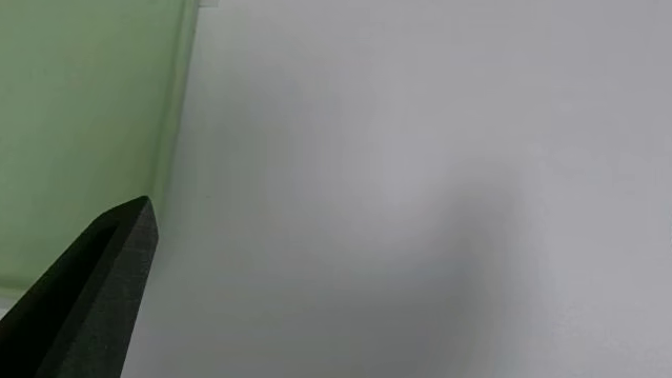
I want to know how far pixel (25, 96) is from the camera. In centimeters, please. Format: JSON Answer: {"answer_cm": 24.3}
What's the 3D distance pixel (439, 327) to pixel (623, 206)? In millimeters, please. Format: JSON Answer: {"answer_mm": 73}
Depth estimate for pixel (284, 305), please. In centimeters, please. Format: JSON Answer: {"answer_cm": 21.9}
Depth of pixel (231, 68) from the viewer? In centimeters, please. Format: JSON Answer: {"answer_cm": 24.4}
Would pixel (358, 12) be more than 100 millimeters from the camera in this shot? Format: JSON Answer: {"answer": true}
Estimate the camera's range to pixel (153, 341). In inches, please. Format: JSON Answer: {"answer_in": 8.6}
